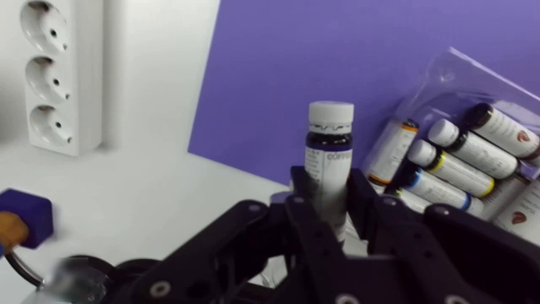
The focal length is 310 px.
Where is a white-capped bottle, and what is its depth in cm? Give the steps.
Pixel: (424, 184)
Edge pixels: (404, 174), (480, 213)
Size in pixels = √((480 - 404)² + (213 - 174)²) = 85 px
Physical size ≈ 8.0 cm
Distance = focal length × physical size / size in pixels = 310 × 8.0 / 85 = 29.2 cm
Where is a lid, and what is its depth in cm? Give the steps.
Pixel: (443, 134)
Edge pixels: (436, 144), (451, 122)
Size in pixels = √((451 - 436)² + (144 - 122)²) = 27 px
Physical size ≈ 2.2 cm
Distance = focal length × physical size / size in pixels = 310 × 2.2 / 27 = 25.3 cm
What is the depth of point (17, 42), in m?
0.281
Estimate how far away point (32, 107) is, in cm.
27.1
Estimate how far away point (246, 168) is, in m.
0.319
